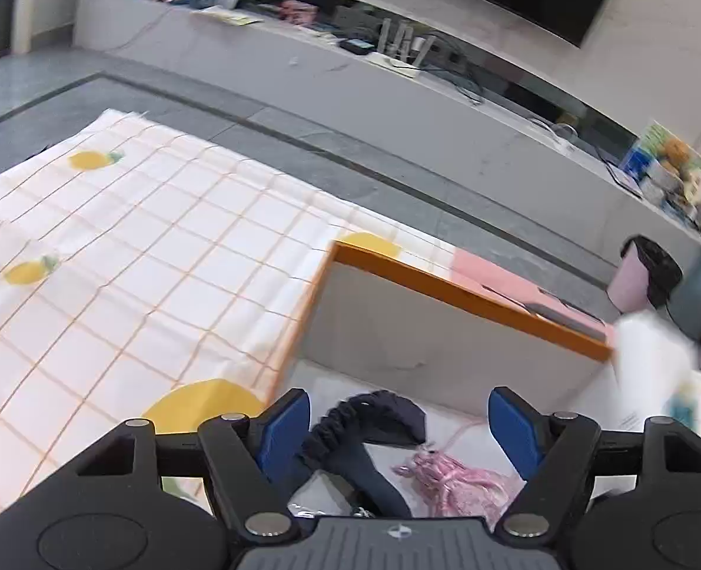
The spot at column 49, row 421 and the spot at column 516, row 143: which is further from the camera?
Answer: Probably the spot at column 516, row 143.
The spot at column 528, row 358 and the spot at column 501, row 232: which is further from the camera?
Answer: Probably the spot at column 501, row 232.
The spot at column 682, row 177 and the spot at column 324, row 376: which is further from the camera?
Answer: Probably the spot at column 682, row 177.
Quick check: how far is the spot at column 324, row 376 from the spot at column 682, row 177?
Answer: Around 1.83m.
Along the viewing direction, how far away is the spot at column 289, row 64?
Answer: 1.49m from the camera.
